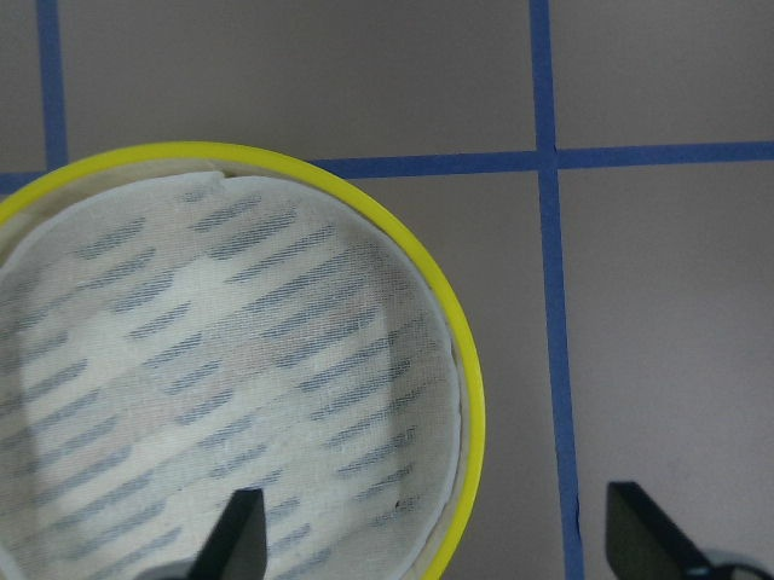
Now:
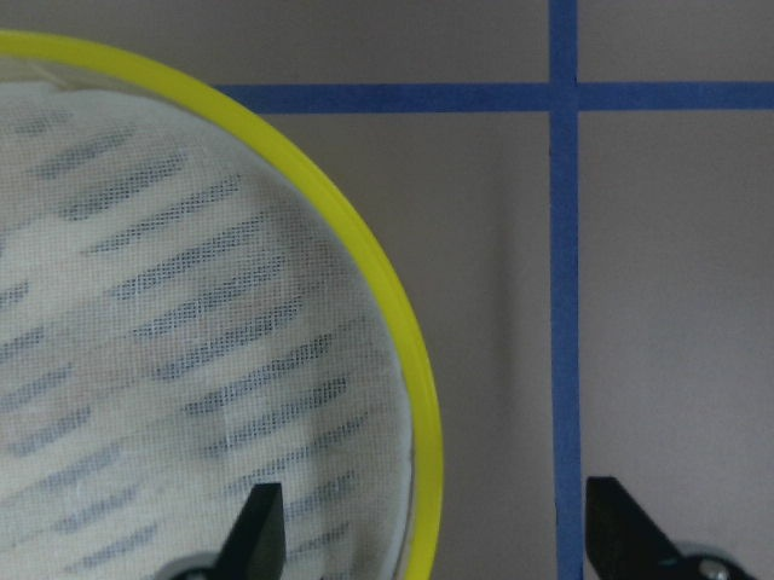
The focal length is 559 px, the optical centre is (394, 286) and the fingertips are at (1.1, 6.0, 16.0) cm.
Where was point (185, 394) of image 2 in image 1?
[300, 376]
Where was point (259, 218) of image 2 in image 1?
[349, 252]
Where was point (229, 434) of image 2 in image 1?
[331, 402]
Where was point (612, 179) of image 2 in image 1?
[584, 216]
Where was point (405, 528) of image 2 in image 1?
[458, 460]
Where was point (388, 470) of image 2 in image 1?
[442, 423]
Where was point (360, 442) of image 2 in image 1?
[421, 405]
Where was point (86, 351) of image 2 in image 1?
[231, 348]
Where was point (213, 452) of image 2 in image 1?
[320, 415]
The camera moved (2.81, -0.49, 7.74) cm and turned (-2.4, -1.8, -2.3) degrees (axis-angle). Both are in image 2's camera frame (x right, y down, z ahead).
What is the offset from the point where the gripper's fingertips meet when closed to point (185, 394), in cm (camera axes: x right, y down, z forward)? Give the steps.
Match in image 1: (300, 376)
Lens distortion: small
Corrected for the turn = (300, 376) rotated by (2.4, 1.8, 2.3) degrees = (315, 348)
Shift in x = 315 - 185 = 130 px
Pixels from centre = 315 - 394 = -79 px
Depth = (focal length * move right - pixels from centre * move ahead) / shift = (559 * 2.81 - (-79) * 7.74) / 130 = (1570.79 - (-611.46)) / 130 = 2182.25 / 130 = 16.8 cm
Right of the camera = (x - centre x) * depth / focal length = (185 - 394) * 16.8 / 559 = -6.3 cm
Down from the camera = (y - centre y) * depth / focal length = (394 - 286) * 16.8 / 559 = 3.2 cm
From the fingertips = (right, down, depth) - fingertips = (-6.3, 3.2, 16.8) - (1.1, 6.0, 16.0) = (-7.4, -2.8, 0.8) cm
Would the fingertips close on that exact spot? no
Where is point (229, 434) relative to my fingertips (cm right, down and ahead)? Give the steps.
Match in image 1: (331, 402)
Lens distortion: small
Corrected for the turn = (331, 402) rotated by (2.4, 1.8, 2.3) degrees = (345, 375)
Shift in x = 345 - 229 = 116 px
Pixels from centre = 345 - 394 = -49 px
Depth = (focal length * move right - pixels from centre * move ahead) / shift = (559 * 2.81 - (-49) * 7.74) / 116 = (1570.79 - (-379.26)) / 116 = 1950.05 / 116 = 16.8 cm
Right of the camera = (x - centre x) * depth / focal length = (229 - 394) * 16.8 / 559 = -5.0 cm
Down from the camera = (y - centre y) * depth / focal length = (434 - 286) * 16.8 / 559 = 4.4 cm
From the fingertips = (right, down, depth) - fingertips = (-5.0, 4.4, 16.8) - (1.1, 6.0, 16.0) = (-6.1, -1.6, 0.8) cm
Would the fingertips close on that exact spot? no
